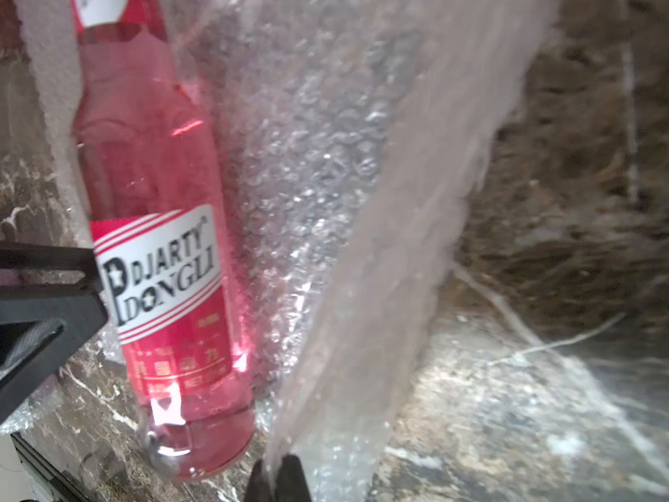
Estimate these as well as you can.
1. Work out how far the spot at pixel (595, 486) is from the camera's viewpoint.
0.114 m
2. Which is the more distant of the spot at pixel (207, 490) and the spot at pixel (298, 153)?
the spot at pixel (207, 490)
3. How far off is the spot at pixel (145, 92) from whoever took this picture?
0.117 m
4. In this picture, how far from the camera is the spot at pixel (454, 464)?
0.133 m
